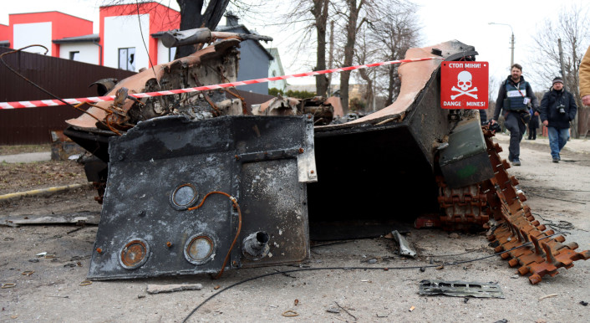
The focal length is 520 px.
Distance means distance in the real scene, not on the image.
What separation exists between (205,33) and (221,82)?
0.58 meters

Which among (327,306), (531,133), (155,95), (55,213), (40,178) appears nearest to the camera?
(327,306)

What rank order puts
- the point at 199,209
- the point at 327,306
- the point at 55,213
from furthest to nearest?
the point at 55,213, the point at 199,209, the point at 327,306

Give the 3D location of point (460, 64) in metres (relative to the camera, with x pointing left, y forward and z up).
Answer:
(-1.50, 4.68, 0.88)

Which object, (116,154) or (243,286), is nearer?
(243,286)

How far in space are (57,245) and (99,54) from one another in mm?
37400

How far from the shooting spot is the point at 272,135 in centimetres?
360

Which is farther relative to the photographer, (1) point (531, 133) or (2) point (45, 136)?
(1) point (531, 133)

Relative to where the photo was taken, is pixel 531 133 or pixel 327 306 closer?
pixel 327 306

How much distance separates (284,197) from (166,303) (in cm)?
101

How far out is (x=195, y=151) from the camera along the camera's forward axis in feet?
11.9

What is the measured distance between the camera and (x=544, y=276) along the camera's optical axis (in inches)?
128

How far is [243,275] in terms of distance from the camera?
3404 millimetres

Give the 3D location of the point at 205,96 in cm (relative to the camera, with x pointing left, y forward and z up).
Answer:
(93, 535, 67)

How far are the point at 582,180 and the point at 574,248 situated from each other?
574 centimetres

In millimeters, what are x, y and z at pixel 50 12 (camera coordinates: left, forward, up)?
(19202, 40500, 11652)

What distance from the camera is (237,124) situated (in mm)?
3627

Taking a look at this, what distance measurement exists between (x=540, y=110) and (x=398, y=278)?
881cm

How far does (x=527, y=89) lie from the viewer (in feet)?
30.4

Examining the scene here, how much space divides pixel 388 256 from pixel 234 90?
3.21 meters

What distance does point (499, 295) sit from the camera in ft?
9.62

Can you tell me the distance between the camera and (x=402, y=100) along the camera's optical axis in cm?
404

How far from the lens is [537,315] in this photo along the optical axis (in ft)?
8.66
